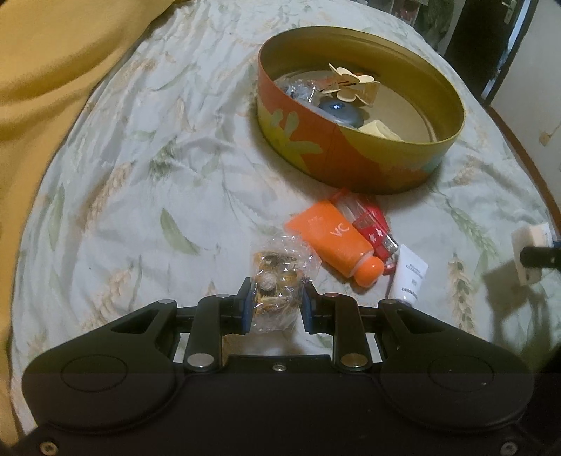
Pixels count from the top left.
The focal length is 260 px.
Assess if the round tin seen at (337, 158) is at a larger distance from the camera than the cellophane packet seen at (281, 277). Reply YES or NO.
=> YES
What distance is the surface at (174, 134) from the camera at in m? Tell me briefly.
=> Close to 0.269 m.
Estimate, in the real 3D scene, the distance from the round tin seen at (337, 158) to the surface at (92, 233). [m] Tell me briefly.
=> About 0.246 m, straight-line.
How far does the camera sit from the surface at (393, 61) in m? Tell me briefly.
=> Estimated at 0.341 m.
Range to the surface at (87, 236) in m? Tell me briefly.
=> Roughly 0.203 m from the viewpoint.
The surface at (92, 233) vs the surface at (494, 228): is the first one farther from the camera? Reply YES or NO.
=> NO
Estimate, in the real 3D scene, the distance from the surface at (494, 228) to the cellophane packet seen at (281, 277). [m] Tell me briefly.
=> 0.298 m
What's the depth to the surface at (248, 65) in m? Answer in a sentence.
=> The camera is 0.349 m from the surface at (248, 65).
